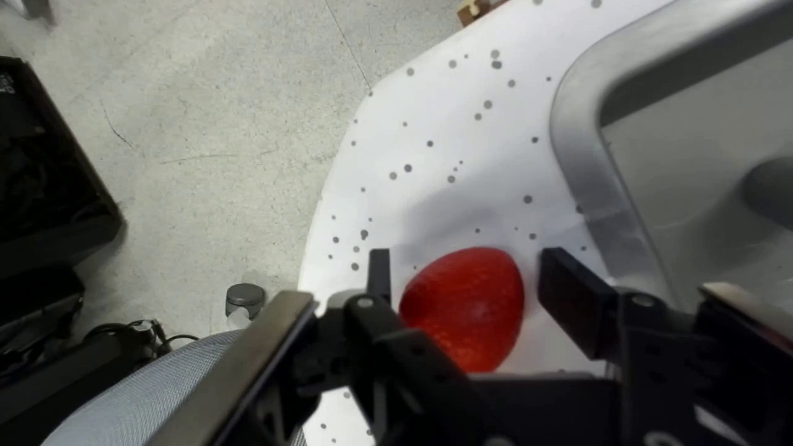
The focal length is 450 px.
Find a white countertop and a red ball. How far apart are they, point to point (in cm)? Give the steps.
White countertop: pixel (433, 186), depth ≈ 17.6 cm
Red ball: pixel (467, 297), depth ≈ 15.4 cm
Offset across the image ≈ 4.1 cm
Depth offset = 17.6 − 15.4 = 2.2 cm
Distance = √(offset across the image² + depth offset²) = √(4.1² + 2.2²) = 4.7 cm
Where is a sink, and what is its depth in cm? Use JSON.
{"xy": [576, 148], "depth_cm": 15.5}
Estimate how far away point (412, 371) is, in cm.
8.8
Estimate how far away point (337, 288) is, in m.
0.198
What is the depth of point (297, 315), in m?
0.113
